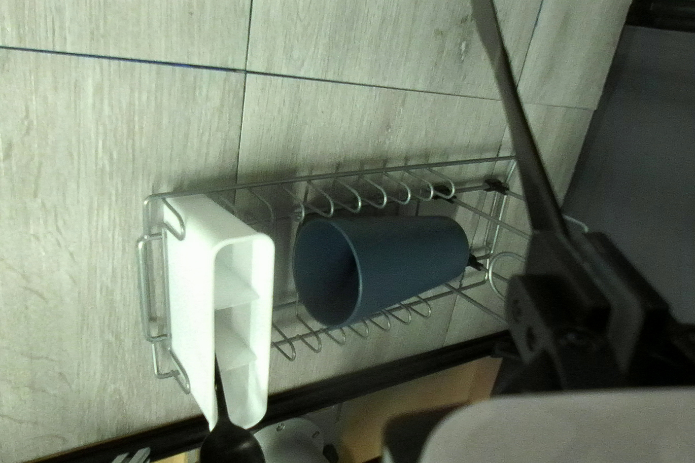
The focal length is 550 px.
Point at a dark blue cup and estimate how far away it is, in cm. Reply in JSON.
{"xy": [368, 259], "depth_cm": 42.0}
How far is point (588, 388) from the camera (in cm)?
10.4
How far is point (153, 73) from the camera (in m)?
0.36
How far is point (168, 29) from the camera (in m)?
0.35
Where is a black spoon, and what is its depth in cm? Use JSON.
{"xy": [233, 459], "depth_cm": 34.6}
